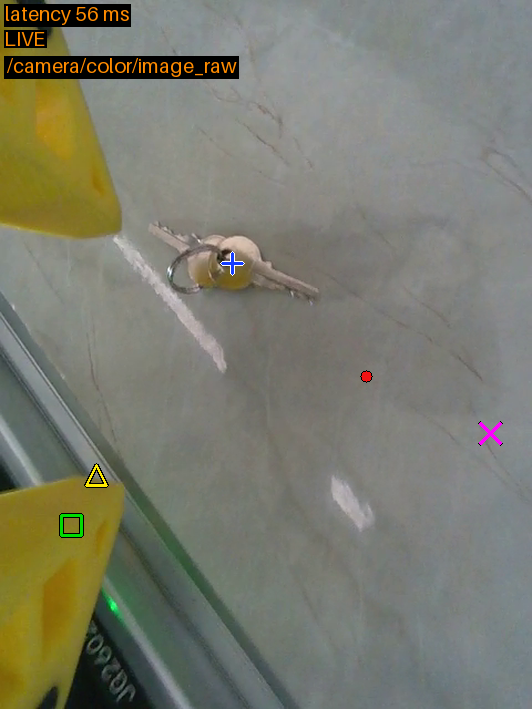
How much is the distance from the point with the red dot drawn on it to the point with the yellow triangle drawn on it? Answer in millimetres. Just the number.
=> 85
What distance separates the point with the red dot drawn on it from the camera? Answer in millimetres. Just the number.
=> 100
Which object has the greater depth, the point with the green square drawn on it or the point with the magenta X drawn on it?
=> point with the magenta X drawn on it
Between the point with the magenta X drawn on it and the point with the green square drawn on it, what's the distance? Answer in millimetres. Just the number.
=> 82
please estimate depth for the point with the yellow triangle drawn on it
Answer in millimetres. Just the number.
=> 130
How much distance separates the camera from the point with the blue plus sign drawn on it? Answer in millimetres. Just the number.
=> 112
